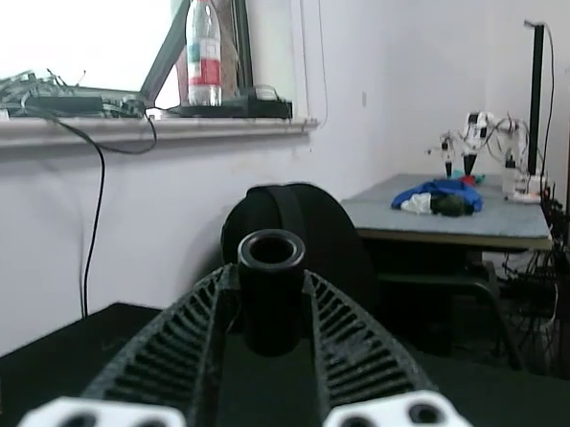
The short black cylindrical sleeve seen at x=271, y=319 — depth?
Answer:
Depth: 125 millimetres.
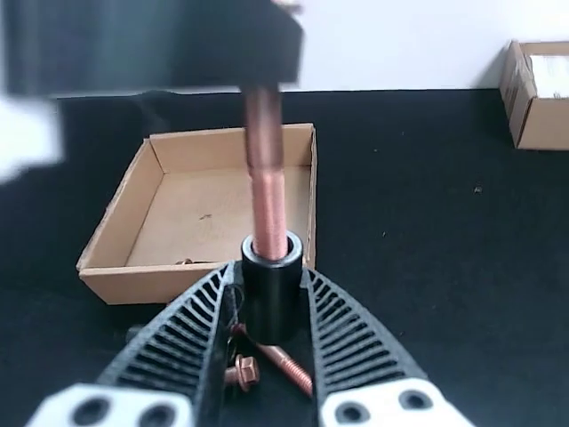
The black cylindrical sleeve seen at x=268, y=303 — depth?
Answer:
Depth: 125 millimetres.
